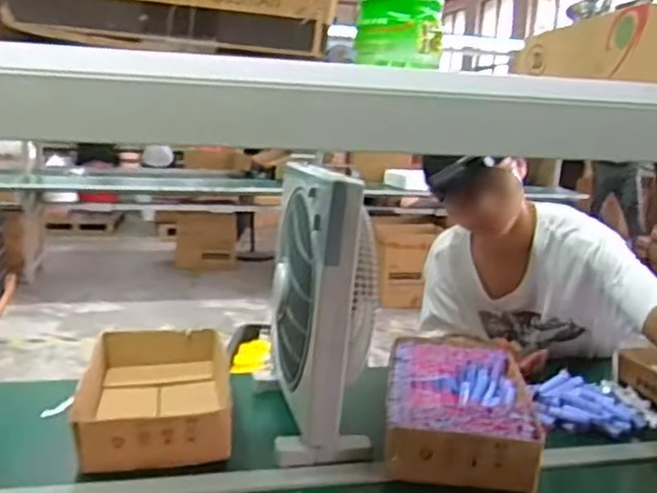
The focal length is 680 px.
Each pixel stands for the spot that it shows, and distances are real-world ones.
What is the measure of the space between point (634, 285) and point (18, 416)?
1029 millimetres

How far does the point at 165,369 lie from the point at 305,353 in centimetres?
42.6

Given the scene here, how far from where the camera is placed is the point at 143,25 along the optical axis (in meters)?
0.439

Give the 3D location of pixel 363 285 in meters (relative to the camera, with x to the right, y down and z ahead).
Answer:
(0.051, 0.058, 1.003)

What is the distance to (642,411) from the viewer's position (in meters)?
1.203

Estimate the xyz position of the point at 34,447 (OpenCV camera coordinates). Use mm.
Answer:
(-463, 316, 1069)

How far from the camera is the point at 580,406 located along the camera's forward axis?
43.72 inches

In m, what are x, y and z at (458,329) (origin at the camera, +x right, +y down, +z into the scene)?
(0.295, 0.189, 1.541)

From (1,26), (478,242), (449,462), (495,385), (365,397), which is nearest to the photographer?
(1,26)

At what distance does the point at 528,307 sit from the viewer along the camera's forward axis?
1363mm

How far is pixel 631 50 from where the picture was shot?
63.4 cm

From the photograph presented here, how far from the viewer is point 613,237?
3.897 ft

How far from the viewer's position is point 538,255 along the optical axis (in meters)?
1.301

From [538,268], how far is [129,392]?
795mm

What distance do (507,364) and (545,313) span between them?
163 millimetres

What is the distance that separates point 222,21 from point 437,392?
0.801 meters

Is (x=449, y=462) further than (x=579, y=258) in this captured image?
No

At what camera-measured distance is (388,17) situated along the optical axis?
48.5cm

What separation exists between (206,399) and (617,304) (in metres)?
0.727

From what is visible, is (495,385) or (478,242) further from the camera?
(478,242)

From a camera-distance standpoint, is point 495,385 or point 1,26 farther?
point 495,385

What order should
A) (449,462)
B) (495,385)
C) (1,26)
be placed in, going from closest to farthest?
(1,26) → (449,462) → (495,385)

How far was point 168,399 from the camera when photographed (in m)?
1.190
